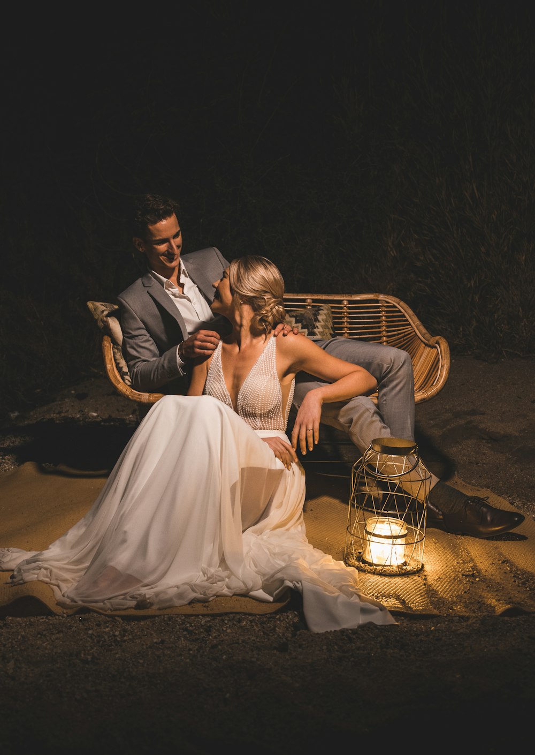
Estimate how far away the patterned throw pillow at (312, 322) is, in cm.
387.9
